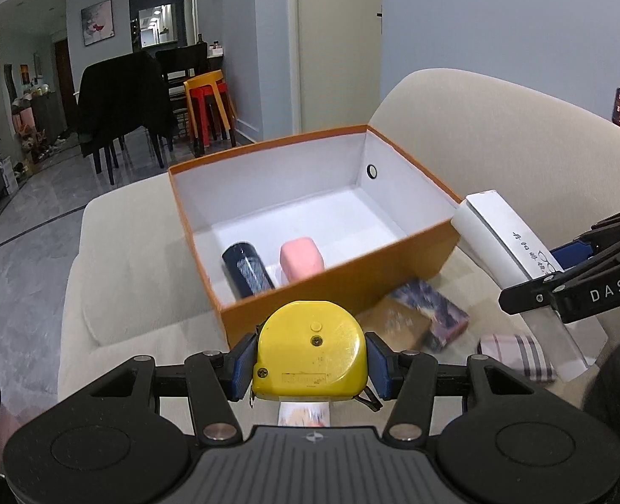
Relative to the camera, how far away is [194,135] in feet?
6.850

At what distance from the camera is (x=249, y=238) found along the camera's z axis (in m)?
0.412

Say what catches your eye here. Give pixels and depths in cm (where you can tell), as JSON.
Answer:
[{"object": "yellow tape measure", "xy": [311, 352], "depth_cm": 12.2}, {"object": "plaid case", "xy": [517, 356], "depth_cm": 26.2}, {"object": "orange box", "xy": [337, 287], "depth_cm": 27.3}, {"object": "white case", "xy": [507, 244], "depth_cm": 18.0}, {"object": "brown carton", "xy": [401, 327], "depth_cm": 27.5}, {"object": "patterned small box", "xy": [432, 312]}]

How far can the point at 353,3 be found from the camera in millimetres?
1504

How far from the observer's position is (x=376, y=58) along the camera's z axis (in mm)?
1797

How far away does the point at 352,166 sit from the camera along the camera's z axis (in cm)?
47.2

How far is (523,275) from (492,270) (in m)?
0.025

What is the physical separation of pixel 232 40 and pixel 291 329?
2.290 m

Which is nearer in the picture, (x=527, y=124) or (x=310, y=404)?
(x=310, y=404)

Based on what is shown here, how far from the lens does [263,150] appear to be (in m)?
0.380

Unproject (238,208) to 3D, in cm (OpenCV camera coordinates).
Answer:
(-9.7, -6.0, 42.4)

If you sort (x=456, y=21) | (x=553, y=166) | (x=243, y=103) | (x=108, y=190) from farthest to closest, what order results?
(x=243, y=103)
(x=108, y=190)
(x=456, y=21)
(x=553, y=166)

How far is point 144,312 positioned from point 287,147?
11.17 inches

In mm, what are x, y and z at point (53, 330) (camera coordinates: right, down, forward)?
(-899, 261, 808)

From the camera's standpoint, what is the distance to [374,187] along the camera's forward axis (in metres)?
0.471

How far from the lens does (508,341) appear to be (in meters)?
0.277

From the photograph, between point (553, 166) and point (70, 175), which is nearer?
point (553, 166)

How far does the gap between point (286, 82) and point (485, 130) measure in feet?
5.111
